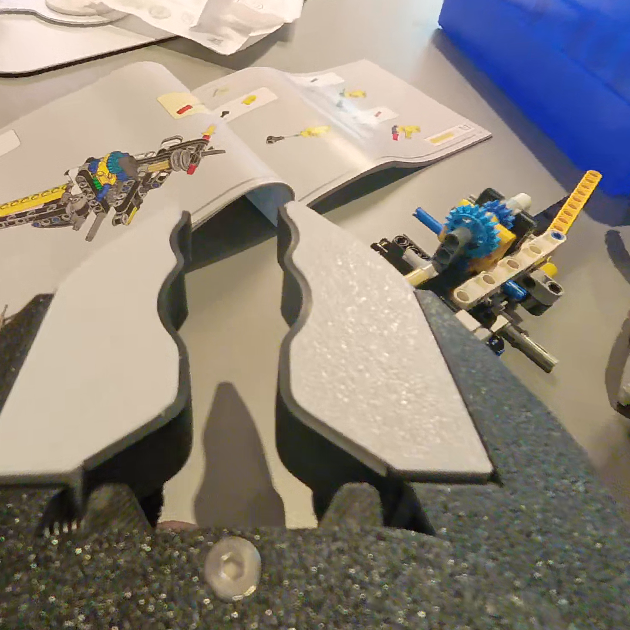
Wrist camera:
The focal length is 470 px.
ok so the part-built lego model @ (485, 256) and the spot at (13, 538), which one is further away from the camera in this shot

the part-built lego model @ (485, 256)

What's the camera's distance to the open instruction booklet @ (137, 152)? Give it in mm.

216 millimetres

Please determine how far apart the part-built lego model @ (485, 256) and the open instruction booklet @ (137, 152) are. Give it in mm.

165 millimetres

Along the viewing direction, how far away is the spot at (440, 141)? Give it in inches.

12.8 inches

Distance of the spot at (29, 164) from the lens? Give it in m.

0.212 metres

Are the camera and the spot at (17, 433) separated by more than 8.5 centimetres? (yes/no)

no

